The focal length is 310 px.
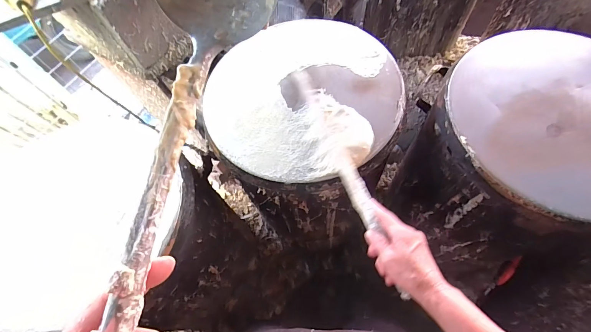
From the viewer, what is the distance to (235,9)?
22.5 centimetres

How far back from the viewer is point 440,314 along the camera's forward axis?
0.346 m

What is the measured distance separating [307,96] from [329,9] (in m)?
0.999

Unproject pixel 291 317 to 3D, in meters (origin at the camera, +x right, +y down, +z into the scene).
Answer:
(-0.017, 0.597, 1.205)

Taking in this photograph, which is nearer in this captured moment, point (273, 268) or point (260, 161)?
point (260, 161)

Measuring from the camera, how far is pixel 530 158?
496mm

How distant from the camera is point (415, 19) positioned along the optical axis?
1054mm

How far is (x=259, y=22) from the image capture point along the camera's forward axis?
219mm

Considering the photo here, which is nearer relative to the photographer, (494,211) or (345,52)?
(494,211)

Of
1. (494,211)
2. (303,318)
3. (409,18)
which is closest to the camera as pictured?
(494,211)

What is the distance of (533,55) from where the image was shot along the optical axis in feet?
1.848

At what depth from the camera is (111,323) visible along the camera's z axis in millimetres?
178

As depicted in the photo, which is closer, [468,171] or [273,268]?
[468,171]

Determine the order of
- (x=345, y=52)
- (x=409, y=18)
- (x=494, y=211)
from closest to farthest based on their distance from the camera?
1. (x=494, y=211)
2. (x=345, y=52)
3. (x=409, y=18)

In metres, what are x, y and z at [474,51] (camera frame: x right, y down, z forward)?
(0.335, -0.216, 0.575)

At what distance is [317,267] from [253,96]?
0.854m

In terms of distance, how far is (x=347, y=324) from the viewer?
3.664ft

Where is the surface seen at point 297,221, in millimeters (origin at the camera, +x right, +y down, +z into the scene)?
(4, 132, 725)

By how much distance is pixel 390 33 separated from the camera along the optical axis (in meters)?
1.127

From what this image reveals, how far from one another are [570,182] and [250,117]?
53.2 cm

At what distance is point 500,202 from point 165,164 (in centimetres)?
51.7

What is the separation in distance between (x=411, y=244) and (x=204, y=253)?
394 millimetres

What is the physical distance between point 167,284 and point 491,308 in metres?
1.001
